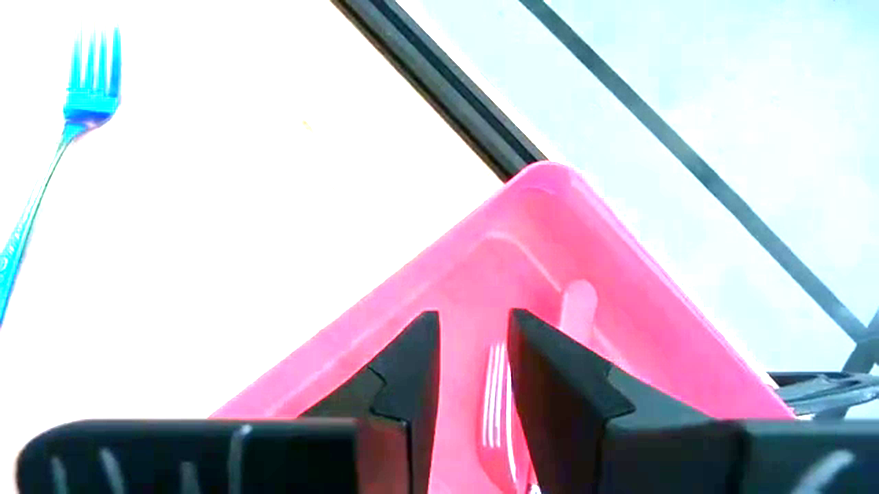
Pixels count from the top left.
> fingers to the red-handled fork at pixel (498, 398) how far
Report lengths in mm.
128
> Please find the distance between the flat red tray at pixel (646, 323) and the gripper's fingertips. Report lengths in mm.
141
